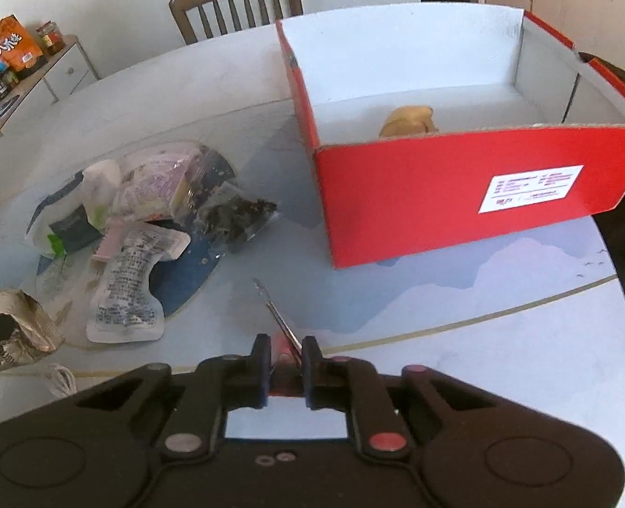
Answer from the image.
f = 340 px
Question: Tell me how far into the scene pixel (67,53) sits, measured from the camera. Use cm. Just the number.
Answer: 78.4

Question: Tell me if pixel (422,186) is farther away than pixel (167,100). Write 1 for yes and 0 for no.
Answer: 0

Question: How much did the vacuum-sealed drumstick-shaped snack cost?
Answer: Can't tell from the photo.

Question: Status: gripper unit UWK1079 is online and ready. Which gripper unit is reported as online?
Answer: UWK1079

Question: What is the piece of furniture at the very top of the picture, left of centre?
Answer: It is a wooden chair with a slatted back.

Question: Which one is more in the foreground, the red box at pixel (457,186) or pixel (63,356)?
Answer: red box at pixel (457,186)

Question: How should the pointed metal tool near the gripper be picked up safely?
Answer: Grasp it by the end away from the sharp tip and keep the point facing away from people.

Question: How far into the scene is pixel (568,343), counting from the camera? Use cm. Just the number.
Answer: 18.2

